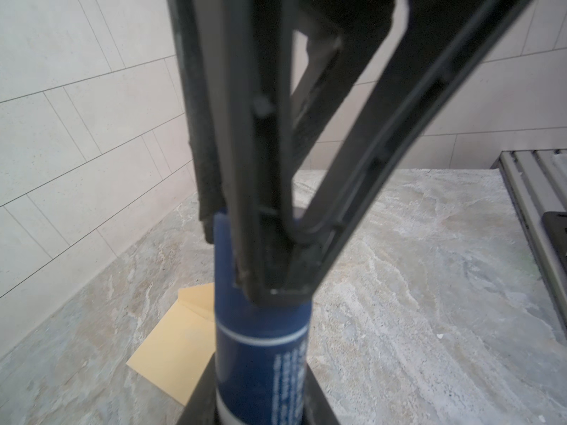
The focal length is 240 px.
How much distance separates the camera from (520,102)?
1.715ft

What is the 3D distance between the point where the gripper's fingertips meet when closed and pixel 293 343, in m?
0.044

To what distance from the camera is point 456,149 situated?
23.50 inches

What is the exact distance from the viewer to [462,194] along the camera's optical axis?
1.594 ft

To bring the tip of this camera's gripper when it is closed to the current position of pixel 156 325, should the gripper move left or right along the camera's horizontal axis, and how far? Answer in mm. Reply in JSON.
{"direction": "left", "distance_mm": 188}

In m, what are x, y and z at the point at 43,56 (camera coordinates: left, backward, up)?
(0.444, -0.399, 0.272)

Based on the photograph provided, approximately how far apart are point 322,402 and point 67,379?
1.416 ft

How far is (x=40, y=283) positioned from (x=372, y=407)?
0.594 meters

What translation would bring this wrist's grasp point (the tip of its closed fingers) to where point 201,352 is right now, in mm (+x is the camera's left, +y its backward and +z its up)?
(100, -213, -122)

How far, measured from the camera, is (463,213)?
0.444 metres

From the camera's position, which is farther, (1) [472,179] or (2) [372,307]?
(1) [472,179]

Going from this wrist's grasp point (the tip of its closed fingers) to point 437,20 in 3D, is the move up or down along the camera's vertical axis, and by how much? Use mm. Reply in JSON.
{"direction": "up", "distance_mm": 88}

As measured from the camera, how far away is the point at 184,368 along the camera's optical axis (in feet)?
0.945

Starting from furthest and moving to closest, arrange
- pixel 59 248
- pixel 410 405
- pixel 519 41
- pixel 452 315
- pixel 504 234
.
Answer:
pixel 519 41, pixel 59 248, pixel 504 234, pixel 452 315, pixel 410 405

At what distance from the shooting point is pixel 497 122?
549 millimetres

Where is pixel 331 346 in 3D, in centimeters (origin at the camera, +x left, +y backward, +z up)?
(-5.7, -29.1, -15.3)

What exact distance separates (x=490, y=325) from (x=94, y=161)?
0.716 metres

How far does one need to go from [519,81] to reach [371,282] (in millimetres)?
460

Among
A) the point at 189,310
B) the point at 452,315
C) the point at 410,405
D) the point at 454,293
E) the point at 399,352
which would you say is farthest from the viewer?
the point at 189,310

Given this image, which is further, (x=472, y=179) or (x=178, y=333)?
(x=472, y=179)

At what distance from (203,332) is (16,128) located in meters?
0.472

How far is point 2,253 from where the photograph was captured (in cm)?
35.6

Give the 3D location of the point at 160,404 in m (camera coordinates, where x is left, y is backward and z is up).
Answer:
(0.149, -0.258, -0.216)

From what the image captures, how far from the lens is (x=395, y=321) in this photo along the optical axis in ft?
1.008

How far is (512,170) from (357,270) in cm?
38.0

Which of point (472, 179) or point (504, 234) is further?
point (472, 179)

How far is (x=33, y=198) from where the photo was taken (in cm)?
39.4
